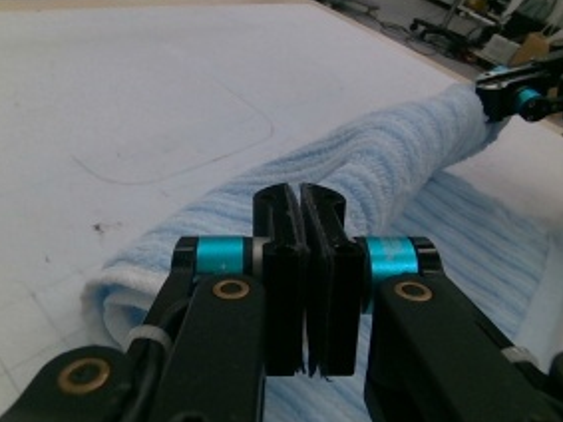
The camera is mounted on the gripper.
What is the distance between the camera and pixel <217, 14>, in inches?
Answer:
18.4 inches
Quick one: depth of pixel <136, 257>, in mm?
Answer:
142 millimeters
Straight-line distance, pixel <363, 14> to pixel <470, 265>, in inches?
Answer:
136.0 inches
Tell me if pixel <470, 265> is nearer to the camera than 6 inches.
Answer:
nope
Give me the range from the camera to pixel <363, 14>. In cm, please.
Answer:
330.8 centimeters
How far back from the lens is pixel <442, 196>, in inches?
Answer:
12.0 inches
